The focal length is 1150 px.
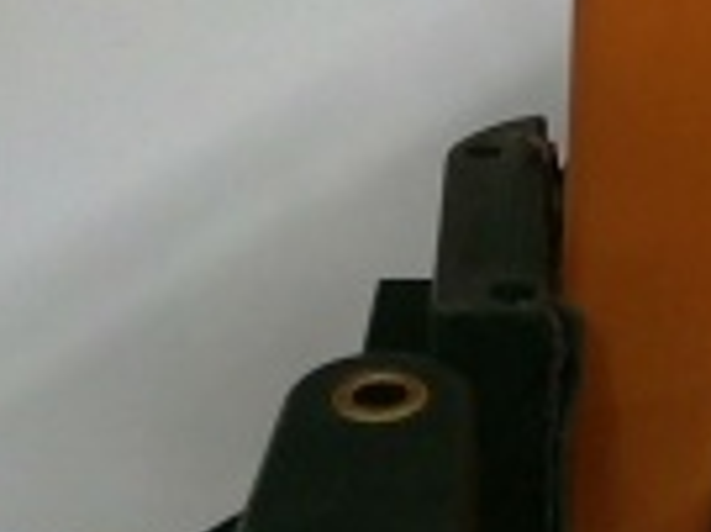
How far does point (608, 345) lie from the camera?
0.077m

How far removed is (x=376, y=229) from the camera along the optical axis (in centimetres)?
23.1

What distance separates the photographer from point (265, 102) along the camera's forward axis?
254 millimetres

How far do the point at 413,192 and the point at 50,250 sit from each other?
0.072 m

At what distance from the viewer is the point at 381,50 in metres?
0.261

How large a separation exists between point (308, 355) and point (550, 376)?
0.139m

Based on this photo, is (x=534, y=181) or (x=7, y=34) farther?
(x=7, y=34)

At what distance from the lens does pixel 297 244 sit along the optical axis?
23.0 cm

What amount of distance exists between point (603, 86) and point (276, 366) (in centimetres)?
15.0

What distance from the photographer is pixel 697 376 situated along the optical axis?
0.076 meters

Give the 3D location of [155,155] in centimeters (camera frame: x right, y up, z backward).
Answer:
(-4.1, 2.4, -24.6)

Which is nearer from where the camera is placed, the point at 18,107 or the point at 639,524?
the point at 639,524

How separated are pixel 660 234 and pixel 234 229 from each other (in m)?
0.166

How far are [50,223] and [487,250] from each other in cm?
16.6

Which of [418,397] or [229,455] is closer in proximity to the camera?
[418,397]

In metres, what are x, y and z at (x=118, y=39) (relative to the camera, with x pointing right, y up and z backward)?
(-0.053, 0.052, -0.268)

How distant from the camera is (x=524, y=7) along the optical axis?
0.267 m

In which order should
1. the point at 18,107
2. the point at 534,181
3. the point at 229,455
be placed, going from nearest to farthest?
the point at 534,181 → the point at 229,455 → the point at 18,107

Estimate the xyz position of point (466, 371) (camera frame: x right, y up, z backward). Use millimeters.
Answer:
(8, -7, -80)

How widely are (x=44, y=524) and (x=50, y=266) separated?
2.10 inches

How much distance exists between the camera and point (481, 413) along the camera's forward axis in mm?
80

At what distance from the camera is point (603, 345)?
7.7 cm

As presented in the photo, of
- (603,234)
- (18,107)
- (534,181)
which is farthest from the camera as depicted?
(18,107)
